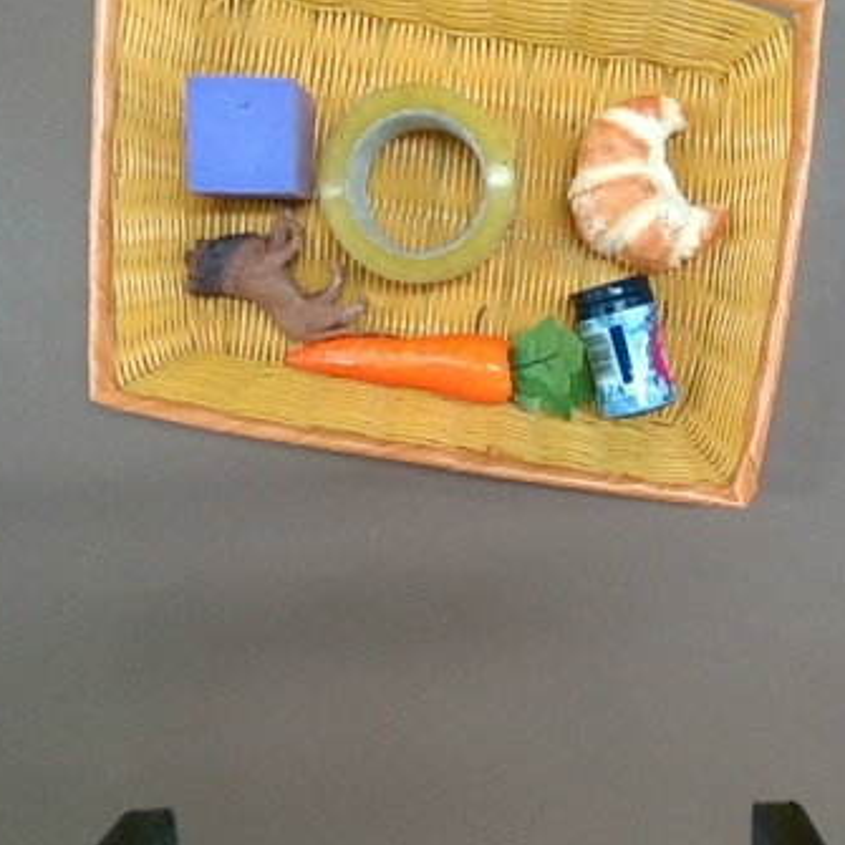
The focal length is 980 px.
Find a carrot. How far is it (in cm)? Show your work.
Location: (462, 367)
Endpoints: (296, 368), (510, 368)
Size in pixels = 510 − 296 = 214 px
Real size ≈ 13.5 cm
Depth = focal length × real size / size in pixels = 980 × 13.5 / 214 = 61.8 cm
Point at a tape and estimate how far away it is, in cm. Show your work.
Location: (389, 114)
Endpoints: (417, 84), (417, 281)
Size in pixels = 281 − 84 = 197 px
Real size ≈ 11.1 cm
Depth = focal length × real size / size in pixels = 980 × 11.1 / 197 = 55.2 cm
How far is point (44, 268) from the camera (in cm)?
61.1
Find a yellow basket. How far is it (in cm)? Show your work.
Location: (351, 6)
Endpoints: (91, 149), (797, 249)
Size in pixels = √((797 − 91)² + (249 − 149)²) = 713 px
Real size ≈ 39.5 cm
Depth = focal length × real size / size in pixels = 980 × 39.5 / 713 = 54.3 cm
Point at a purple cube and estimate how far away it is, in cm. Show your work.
Location: (250, 122)
Endpoints: (187, 137), (311, 137)
Size in pixels = 311 − 187 = 124 px
Real size ≈ 6.7 cm
Depth = focal length × real size / size in pixels = 980 × 6.7 / 124 = 53.0 cm
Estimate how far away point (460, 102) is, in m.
0.55
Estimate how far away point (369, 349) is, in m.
0.60
